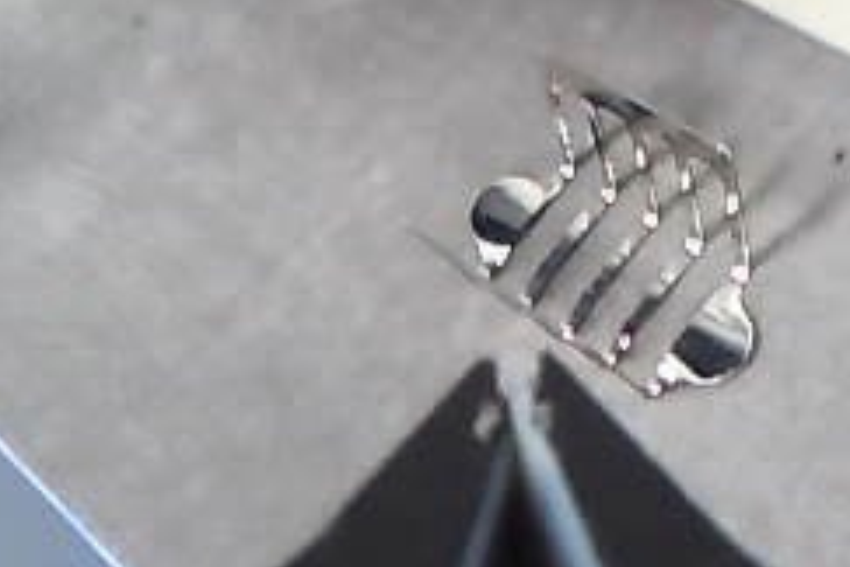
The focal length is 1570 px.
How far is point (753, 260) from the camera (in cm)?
51.3
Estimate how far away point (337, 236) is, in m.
0.566
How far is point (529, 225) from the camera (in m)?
0.544
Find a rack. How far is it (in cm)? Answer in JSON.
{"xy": [620, 239], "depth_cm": 53.2}
